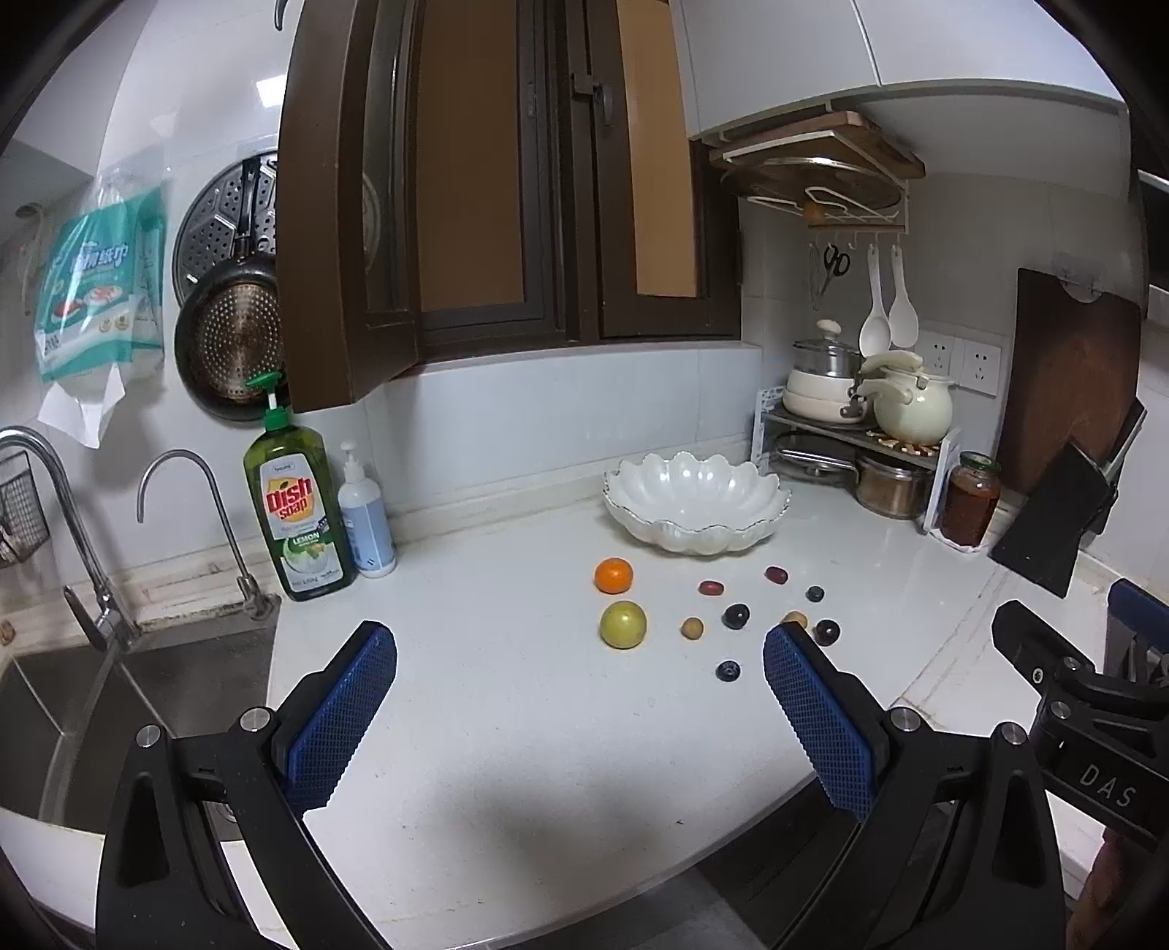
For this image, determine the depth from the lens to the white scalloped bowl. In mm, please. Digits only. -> 724
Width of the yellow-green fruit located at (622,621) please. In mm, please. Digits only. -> 47
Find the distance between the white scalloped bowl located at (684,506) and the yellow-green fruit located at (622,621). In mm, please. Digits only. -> 337
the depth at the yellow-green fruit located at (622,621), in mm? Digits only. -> 431
